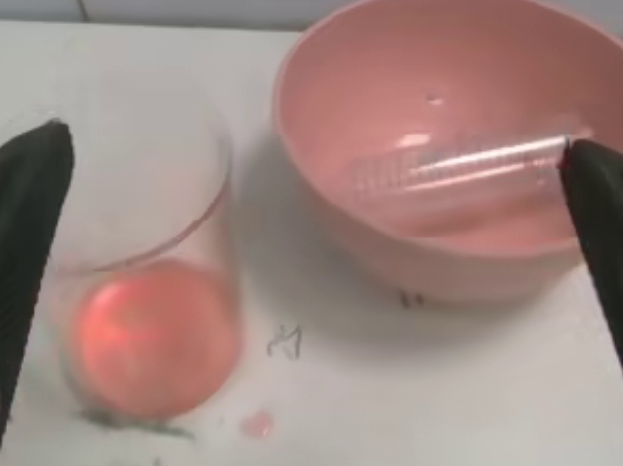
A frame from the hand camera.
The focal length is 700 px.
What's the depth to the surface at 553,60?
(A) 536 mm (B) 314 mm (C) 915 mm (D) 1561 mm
B
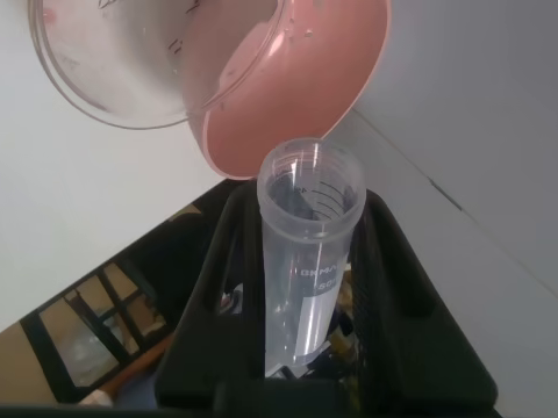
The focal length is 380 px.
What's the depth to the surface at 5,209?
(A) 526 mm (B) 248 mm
B
